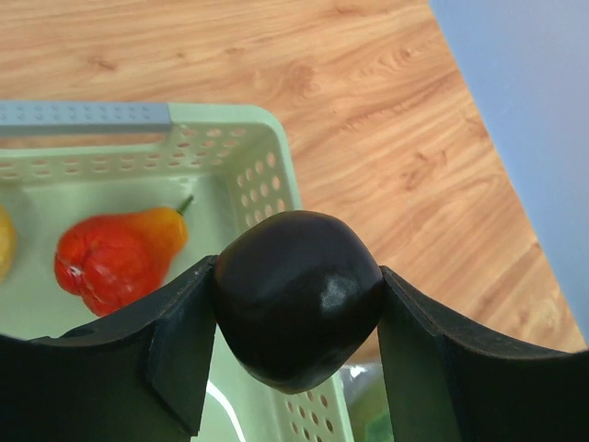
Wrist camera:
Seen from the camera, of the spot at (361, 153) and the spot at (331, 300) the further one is the spot at (361, 153).
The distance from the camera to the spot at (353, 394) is 0.25 meters.
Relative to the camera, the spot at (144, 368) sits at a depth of 0.07 meters.
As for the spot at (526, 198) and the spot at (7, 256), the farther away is the spot at (526, 198).
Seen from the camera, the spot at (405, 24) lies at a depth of 0.42 meters.
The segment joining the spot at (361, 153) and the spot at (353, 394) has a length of 0.22 meters.
